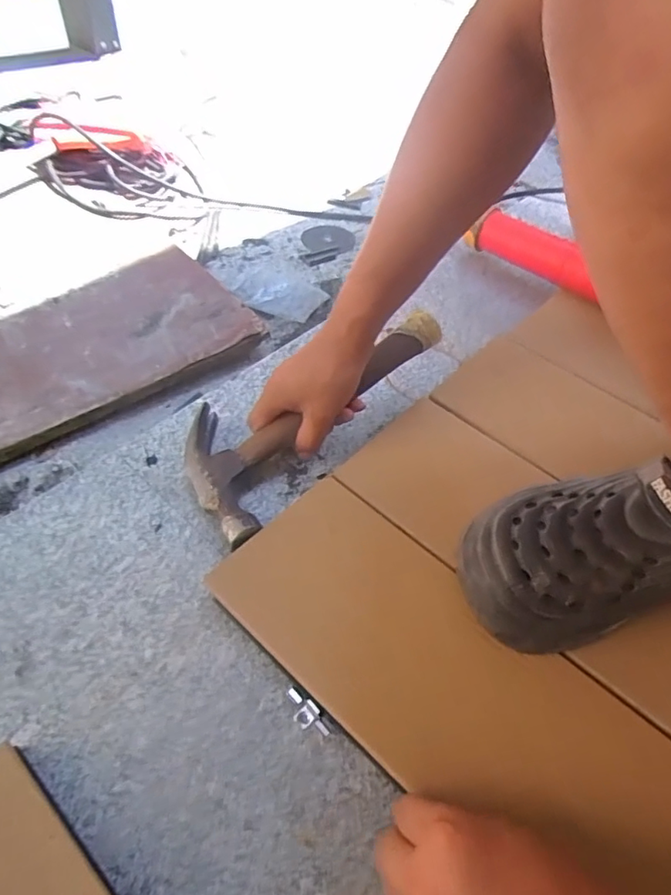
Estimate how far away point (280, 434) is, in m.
0.48
